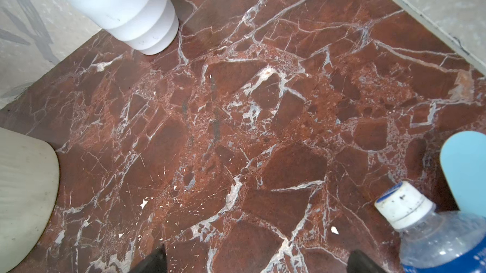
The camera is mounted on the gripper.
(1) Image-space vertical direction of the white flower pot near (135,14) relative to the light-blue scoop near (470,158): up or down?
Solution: up
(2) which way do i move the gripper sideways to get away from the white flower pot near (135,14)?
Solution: right
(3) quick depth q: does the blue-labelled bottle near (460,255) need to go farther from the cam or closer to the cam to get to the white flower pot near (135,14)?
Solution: farther
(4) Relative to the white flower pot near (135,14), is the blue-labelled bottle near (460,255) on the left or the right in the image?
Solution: right
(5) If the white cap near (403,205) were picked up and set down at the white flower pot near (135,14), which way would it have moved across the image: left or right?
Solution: left
